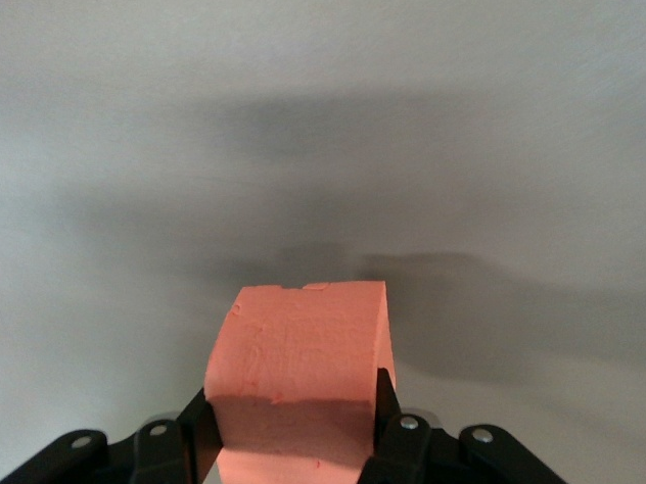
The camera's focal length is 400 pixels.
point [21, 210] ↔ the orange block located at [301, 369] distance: 32.2 cm
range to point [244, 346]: 14.1 cm
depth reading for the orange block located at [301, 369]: 13.1 cm
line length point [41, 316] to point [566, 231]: 42.9 cm
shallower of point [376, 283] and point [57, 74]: point [376, 283]
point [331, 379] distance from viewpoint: 12.7 cm
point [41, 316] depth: 37.0 cm
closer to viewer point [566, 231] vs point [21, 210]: point [566, 231]
